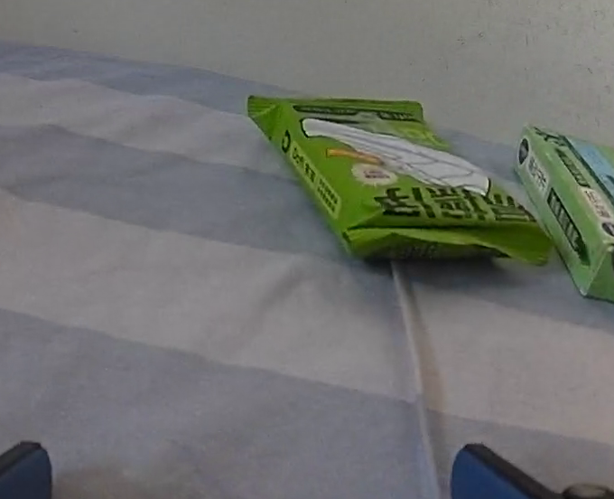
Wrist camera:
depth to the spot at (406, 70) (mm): 357
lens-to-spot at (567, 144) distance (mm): 312
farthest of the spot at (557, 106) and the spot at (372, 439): spot at (557, 106)
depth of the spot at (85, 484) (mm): 139
